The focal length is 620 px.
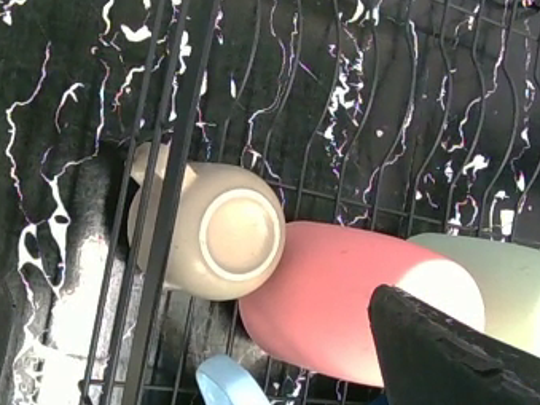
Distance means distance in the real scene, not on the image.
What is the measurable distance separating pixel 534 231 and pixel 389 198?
0.418 ft

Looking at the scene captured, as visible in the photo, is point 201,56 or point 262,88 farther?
point 262,88

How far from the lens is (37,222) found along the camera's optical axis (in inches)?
12.03

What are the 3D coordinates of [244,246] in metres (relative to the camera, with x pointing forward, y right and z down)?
(0.271, -0.012, 0.019)

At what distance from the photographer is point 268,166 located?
1.199 ft

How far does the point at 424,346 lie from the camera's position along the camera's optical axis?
120 millimetres

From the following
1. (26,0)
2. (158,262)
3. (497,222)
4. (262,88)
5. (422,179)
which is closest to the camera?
(158,262)

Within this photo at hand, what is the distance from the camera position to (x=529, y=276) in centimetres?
29.5

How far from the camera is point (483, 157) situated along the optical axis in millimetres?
439

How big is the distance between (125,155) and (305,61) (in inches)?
4.89

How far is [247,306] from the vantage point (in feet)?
1.06

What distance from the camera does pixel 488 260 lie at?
31.8 cm

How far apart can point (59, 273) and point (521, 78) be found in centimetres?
34.0

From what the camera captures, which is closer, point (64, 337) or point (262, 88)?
point (64, 337)

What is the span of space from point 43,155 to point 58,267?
58 mm

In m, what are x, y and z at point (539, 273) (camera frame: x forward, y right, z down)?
(0.294, 0.121, 0.032)

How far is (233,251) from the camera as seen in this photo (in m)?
0.27

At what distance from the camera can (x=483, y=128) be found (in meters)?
0.44

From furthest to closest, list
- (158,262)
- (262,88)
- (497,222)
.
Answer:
(497,222) > (262,88) > (158,262)

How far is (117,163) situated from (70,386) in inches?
4.72

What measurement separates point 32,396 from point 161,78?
0.592ft

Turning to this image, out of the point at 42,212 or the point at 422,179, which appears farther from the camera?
the point at 422,179

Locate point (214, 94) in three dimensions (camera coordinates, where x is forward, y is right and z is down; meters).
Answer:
(0.349, -0.032, -0.060)
